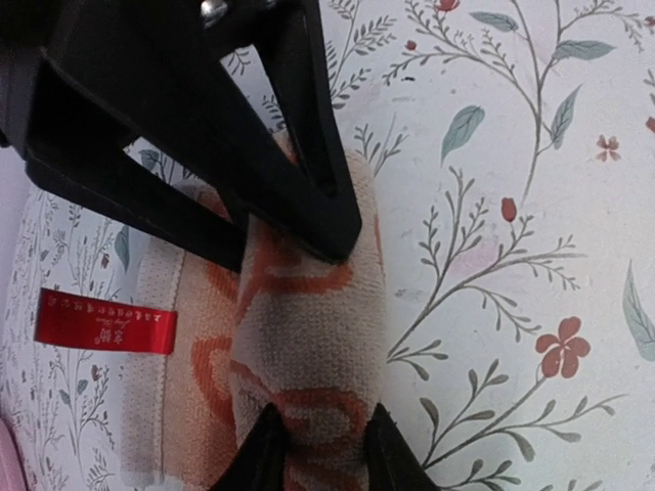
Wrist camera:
What's the depth of pixel 225,242 in this frame in cm?
9.9 centimeters
Say the depth of pixel 266,236. In cm, please.
9.1 centimeters
Does the camera see pixel 23,205 from a shorter distance than pixel 537,208?
no
Find the distance between pixel 418,216 and the camera. In cm, please.
11.8 centimeters
Compute the depth of pixel 257,258 in camera coordinates. In cm, please.
9.0 centimeters
